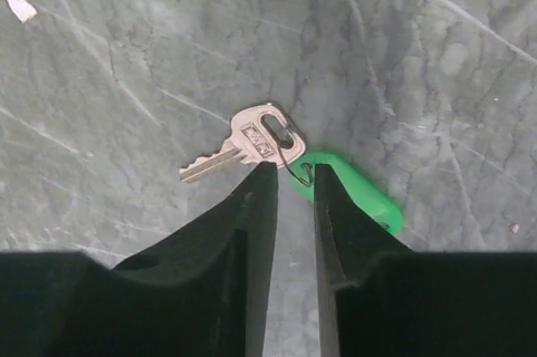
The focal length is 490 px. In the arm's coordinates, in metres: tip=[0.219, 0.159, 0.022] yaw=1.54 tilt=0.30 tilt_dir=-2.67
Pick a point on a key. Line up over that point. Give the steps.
Key: pixel (251, 145)
Spot straight below the gripper: (302, 137)
Offset right in the picture ≈ -0.019 m
Offset up in the picture ≈ -0.005 m
Picture right, in the arm's axes = (cos(yaw), sin(yaw)) = (cos(1.54), sin(1.54)) = (0.031, 1.000)
Picture up, in the arm's axes = (-sin(yaw), cos(yaw)) = (-1.000, 0.031)
Move = offset right × picture right + offset up × picture up = -0.019 × (0.031, 1.000) + (-0.005) × (-1.000, 0.031) = (0.004, -0.019) m
New position = tip + move = (0.219, 0.159) + (0.004, -0.019) = (0.223, 0.140) m
Length of the move = √(0.004² + (-0.019)²) = 0.019 m
Lined up already (within 0.02 m)? 0.019 < 0.02, so yes
